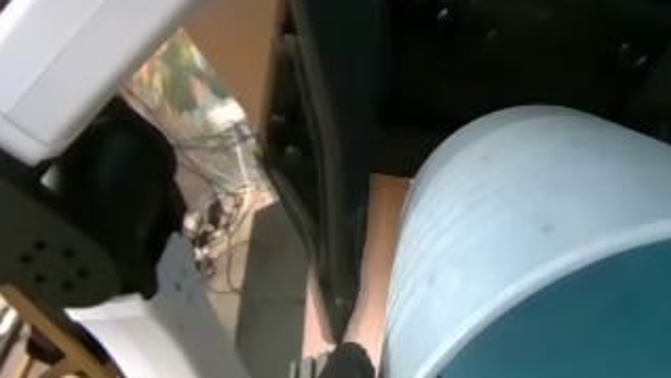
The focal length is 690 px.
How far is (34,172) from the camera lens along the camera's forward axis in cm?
33.0

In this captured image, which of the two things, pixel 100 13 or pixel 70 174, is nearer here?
pixel 100 13

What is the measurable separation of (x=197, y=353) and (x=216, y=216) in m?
2.644

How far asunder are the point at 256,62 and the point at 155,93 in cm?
218.1

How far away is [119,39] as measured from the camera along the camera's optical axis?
0.282m

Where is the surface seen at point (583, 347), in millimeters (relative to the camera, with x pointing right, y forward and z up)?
(50, 137, -31)

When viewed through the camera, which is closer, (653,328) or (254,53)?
(653,328)

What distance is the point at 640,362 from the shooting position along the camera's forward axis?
0.428 feet

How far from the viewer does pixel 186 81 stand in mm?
2834

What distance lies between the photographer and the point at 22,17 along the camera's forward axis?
0.281 m

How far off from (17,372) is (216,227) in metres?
0.912

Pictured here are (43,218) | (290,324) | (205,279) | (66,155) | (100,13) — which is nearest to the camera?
(100,13)

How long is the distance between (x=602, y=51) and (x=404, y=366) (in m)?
0.122

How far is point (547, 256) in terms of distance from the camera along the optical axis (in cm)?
7.2

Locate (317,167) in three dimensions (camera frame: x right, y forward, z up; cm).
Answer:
(-0.4, 17.2, 0.6)

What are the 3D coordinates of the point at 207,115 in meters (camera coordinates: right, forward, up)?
(-0.534, 2.922, 0.317)

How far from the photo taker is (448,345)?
7.6 cm

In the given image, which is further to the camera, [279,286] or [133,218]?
[279,286]

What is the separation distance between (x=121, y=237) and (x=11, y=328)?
2.309m

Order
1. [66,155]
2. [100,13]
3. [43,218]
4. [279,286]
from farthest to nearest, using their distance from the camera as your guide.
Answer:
[279,286] > [66,155] > [43,218] > [100,13]

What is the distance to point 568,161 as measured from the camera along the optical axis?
97 mm

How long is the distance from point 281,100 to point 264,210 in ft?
8.832

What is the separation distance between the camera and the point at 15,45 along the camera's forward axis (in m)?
0.290
